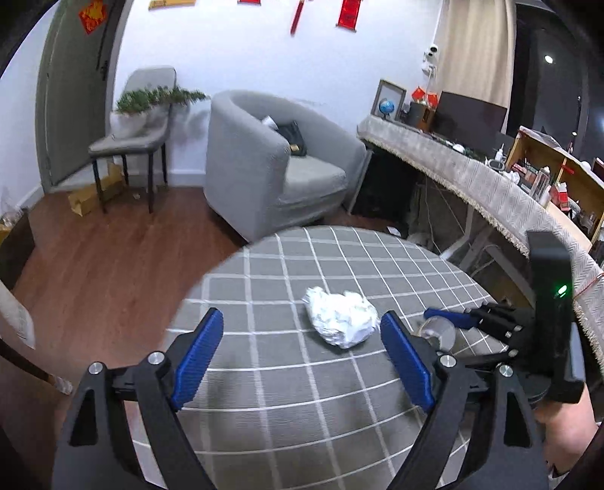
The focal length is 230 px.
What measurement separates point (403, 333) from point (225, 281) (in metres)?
0.170

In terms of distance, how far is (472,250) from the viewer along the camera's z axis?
3.280ft

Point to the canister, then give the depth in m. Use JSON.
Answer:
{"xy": [437, 332], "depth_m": 0.183}

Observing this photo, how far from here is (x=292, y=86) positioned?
1177 mm

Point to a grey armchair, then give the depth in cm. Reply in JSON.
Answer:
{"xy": [279, 161], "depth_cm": 71.5}

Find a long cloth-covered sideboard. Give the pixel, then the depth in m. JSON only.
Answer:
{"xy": [472, 181], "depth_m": 0.724}

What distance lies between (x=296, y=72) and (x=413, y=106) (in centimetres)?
85.4

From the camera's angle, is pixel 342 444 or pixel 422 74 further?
pixel 422 74

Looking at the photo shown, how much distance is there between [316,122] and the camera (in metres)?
1.172

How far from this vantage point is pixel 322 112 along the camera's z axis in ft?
4.368

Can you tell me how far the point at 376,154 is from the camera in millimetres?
1324

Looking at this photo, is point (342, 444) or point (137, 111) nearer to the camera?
point (342, 444)

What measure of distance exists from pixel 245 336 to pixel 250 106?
4.027ft

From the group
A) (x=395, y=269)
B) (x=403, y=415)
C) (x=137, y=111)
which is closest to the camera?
(x=403, y=415)

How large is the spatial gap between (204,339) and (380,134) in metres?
1.507

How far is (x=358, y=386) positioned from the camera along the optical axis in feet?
0.519

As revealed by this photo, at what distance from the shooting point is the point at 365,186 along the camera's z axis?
4.789 feet

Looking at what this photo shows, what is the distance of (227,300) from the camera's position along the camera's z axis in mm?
198

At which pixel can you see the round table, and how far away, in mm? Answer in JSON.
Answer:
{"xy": [286, 407], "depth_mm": 135}

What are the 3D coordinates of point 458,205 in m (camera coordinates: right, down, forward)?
(0.986, -0.274, 1.176)

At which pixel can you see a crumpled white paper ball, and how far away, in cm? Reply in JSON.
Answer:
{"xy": [342, 320], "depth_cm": 16.9}

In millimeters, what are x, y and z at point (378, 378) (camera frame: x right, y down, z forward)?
(67, 109, 166)
